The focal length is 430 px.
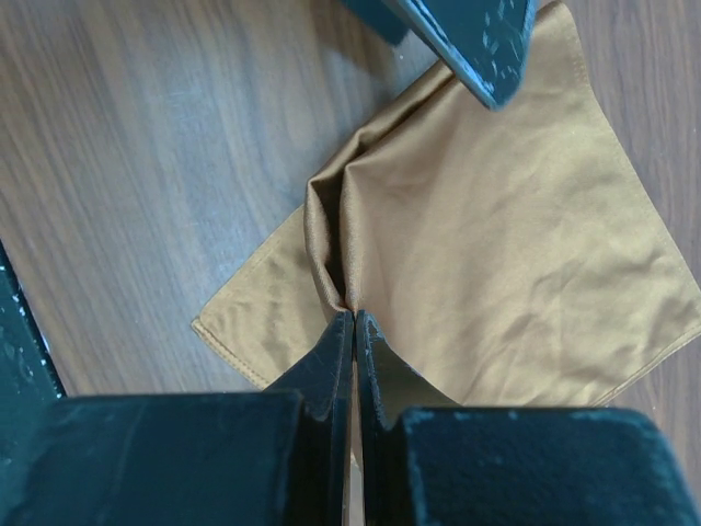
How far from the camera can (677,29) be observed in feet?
0.825

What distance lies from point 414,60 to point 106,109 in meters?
0.168

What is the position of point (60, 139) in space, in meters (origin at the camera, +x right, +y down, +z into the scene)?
(-0.158, -0.069, 0.225)

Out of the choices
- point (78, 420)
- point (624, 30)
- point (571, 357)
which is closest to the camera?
point (78, 420)

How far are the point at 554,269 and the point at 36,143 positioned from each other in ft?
1.005

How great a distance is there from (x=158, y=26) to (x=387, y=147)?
134 millimetres

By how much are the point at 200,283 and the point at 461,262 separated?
0.156m

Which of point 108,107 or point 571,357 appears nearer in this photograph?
point 108,107

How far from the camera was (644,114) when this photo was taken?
0.853ft

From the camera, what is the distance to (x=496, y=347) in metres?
0.281

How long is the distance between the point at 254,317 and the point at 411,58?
0.566ft

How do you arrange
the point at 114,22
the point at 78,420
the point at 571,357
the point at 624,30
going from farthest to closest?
the point at 571,357 → the point at 624,30 → the point at 114,22 → the point at 78,420

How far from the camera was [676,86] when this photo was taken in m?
0.259

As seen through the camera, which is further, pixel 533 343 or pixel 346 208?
pixel 533 343

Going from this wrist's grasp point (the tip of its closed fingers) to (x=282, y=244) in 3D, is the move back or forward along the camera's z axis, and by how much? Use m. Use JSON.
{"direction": "forward", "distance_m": 0.101}

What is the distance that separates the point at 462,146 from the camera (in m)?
0.249

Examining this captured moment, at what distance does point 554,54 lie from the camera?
0.806 ft

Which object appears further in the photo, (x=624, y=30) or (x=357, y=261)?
(x=624, y=30)

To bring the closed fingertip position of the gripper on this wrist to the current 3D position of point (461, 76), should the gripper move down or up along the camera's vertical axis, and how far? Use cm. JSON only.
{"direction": "up", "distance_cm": 7.7}

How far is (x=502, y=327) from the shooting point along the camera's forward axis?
27.8 centimetres

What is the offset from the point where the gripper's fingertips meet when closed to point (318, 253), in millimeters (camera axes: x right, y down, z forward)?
(-20, -26, 79)

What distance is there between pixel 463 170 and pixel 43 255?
0.797 ft

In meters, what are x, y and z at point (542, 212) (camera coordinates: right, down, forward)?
(0.113, -0.036, 0.265)

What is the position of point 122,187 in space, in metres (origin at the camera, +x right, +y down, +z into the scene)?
(-0.130, -0.045, 0.234)

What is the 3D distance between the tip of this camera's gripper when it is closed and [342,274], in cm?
8.1

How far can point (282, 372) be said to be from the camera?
0.265 metres

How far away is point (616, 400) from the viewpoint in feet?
0.986
